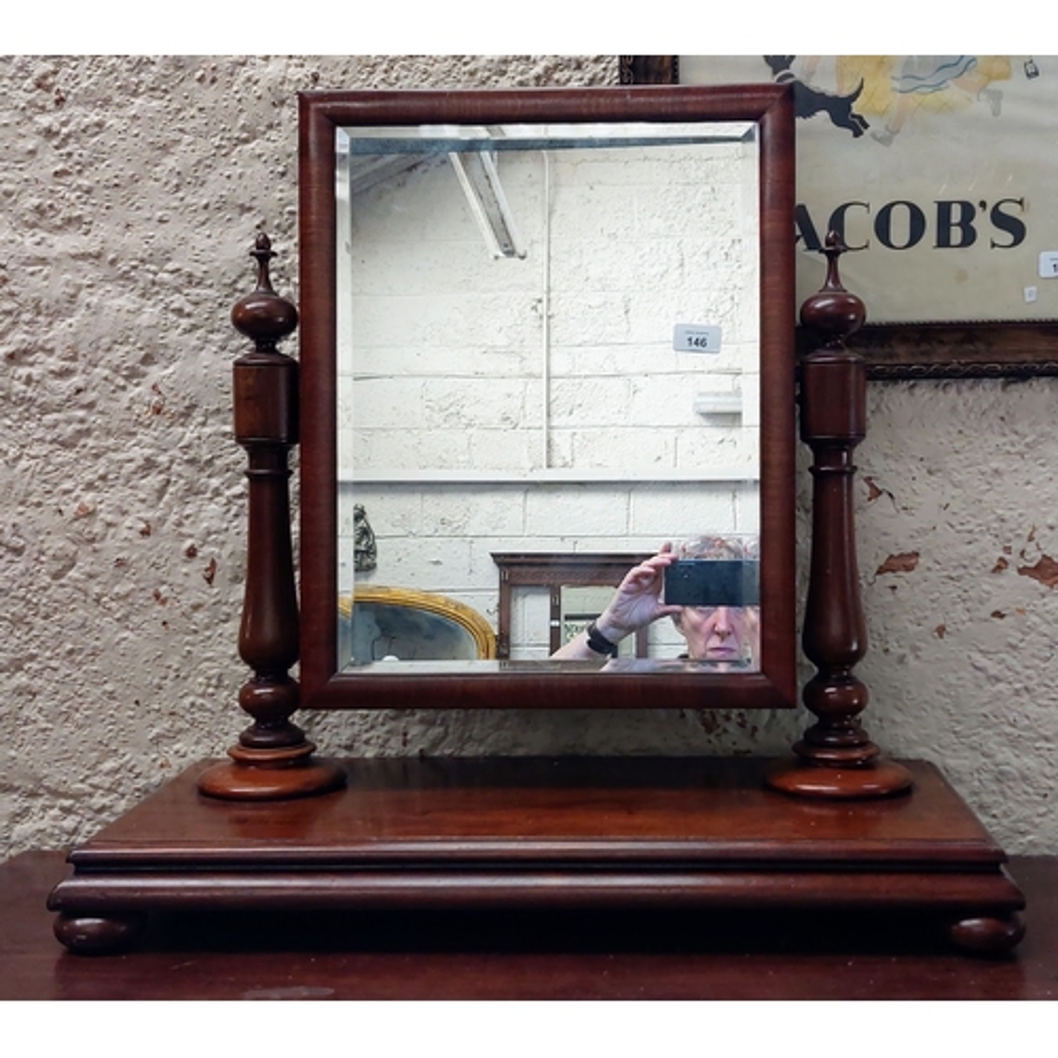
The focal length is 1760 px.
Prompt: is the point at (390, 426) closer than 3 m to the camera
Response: yes

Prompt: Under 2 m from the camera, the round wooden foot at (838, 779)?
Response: yes

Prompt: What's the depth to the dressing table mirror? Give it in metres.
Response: 1.30 m

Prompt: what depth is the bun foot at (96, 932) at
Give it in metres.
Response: 1.16 m

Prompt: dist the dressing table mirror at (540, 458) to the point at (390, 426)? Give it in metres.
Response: 0.11 m

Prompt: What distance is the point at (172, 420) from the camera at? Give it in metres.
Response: 1.41 m

